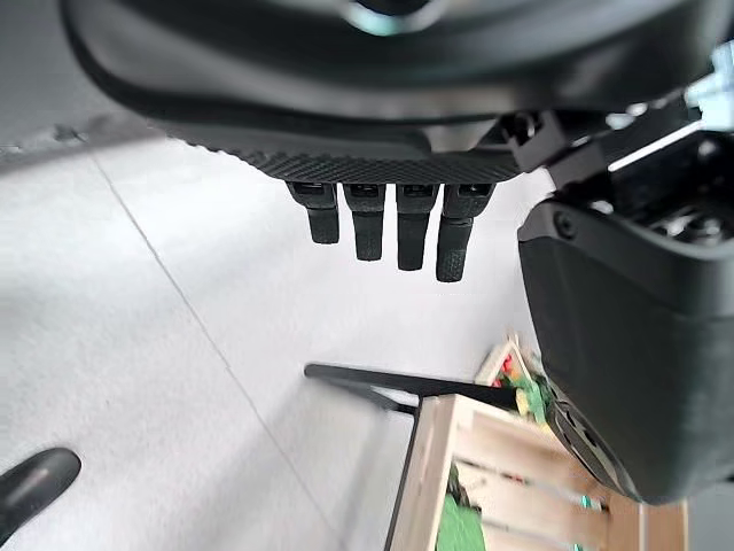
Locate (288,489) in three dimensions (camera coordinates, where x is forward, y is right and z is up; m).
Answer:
(0.684, -0.188, -0.400)

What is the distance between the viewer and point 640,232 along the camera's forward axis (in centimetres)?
5.5

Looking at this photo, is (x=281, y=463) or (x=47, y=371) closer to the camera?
(x=47, y=371)

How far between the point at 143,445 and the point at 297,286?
37.0 cm

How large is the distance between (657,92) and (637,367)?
0.152ft

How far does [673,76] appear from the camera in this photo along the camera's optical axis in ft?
0.15

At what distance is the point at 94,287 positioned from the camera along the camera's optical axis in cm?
49.8

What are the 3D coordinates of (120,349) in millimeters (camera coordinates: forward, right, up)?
(514, -389, -94)

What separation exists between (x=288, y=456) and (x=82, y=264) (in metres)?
0.48

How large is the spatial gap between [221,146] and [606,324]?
0.262 ft

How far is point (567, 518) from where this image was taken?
0.51m

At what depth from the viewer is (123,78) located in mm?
50

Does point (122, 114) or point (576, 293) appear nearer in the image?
point (576, 293)

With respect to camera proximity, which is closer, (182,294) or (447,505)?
(447,505)

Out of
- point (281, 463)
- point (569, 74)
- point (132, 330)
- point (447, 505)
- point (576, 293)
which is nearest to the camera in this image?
point (569, 74)

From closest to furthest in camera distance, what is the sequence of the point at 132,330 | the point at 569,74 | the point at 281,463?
the point at 569,74, the point at 132,330, the point at 281,463

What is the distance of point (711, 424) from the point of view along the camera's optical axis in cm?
6.1

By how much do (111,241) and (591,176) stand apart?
63.3cm

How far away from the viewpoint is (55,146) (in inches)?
16.39

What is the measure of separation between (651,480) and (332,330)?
2.455ft

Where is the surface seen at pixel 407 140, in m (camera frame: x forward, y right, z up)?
(0.060, 0.004, 0.025)

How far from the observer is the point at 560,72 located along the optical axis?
47 mm

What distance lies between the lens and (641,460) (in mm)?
74
